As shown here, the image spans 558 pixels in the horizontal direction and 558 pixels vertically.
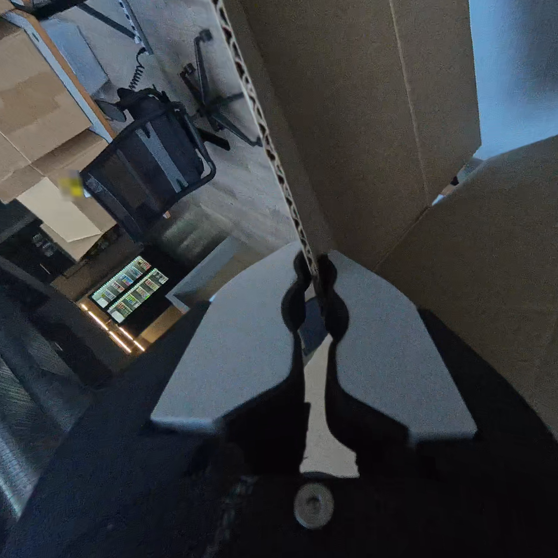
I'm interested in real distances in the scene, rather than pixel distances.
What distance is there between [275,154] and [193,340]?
5.9 centimetres

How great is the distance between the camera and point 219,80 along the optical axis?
216.9 cm

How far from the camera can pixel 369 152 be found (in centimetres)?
16.2

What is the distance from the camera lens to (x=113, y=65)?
3.029 meters

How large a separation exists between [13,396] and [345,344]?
4078 mm

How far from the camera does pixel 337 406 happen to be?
2.71 inches

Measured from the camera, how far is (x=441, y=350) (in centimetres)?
7.6

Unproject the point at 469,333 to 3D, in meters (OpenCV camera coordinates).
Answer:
(0.080, 0.023, 0.130)

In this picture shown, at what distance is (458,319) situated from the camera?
0.143 meters

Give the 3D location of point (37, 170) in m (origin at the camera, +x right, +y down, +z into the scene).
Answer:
(-1.246, -0.567, 1.909)

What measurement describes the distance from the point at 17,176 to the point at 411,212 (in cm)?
221.0

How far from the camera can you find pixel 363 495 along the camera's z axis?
0.159ft

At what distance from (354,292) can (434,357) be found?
30 mm

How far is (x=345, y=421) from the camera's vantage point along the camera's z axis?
6.9 centimetres

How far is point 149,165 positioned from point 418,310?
2014 mm

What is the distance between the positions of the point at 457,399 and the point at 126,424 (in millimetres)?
65

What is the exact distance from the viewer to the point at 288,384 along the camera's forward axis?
0.232 ft

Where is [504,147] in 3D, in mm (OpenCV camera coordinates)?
(373, -215, 505)
